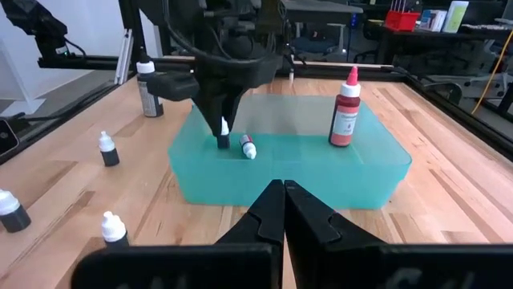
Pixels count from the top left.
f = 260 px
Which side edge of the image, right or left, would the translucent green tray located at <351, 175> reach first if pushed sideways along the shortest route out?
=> right
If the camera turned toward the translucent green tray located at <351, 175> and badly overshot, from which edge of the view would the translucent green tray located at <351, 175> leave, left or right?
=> left
